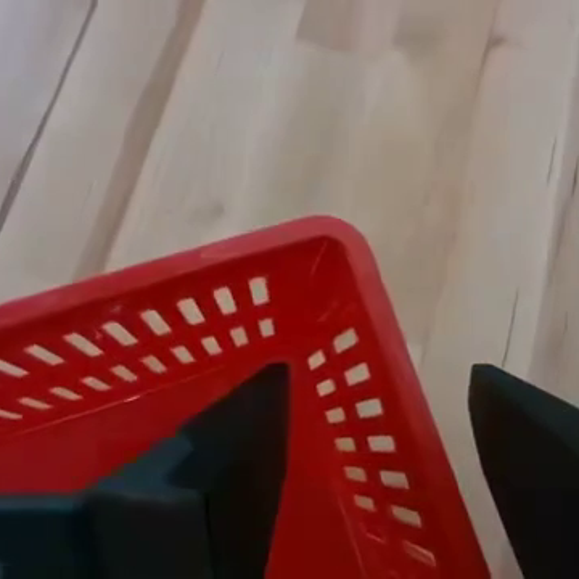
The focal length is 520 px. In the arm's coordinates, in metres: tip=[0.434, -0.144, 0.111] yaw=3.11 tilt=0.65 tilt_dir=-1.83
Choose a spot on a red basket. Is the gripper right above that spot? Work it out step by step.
Red basket: at (13, 399)
Spot straight below the gripper: (382, 385)
Gap right in the image ≈ -0.095 m
Gap up in the image ≈ 0.001 m
Image right, in the arm's axes = (cos(yaw), sin(yaw)) = (cos(3.11), sin(3.11)) = (-1.000, 0.032)
Image up, in the arm's axes = (-sin(yaw), cos(yaw)) = (-0.032, -1.000)
Move = gap right × image right + gap up × image up = -0.095 × (-1.000, 0.032) + 0.001 × (-0.032, -1.000) = (0.095, -0.004) m
New position = tip + move = (0.434, -0.144) + (0.095, -0.004) = (0.529, -0.148) m
Distance to move = √(0.095² + (-0.004)²) = 0.095 m
Lined up (within 0.02 m)? 0.095 ≥ 0.02, so no
